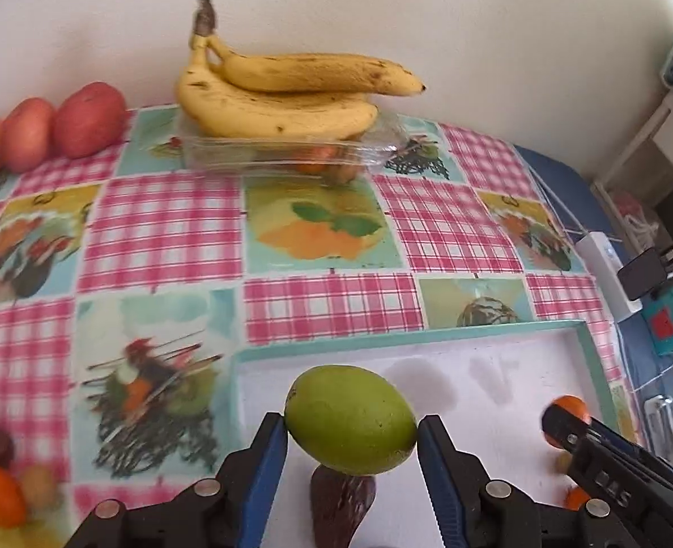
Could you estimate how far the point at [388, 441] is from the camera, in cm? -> 10.4
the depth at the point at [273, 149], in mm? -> 241
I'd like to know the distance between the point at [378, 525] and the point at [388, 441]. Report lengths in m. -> 0.104
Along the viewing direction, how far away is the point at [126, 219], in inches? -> 9.3
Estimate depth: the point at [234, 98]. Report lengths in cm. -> 22.9
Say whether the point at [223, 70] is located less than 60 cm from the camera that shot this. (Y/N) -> Y.
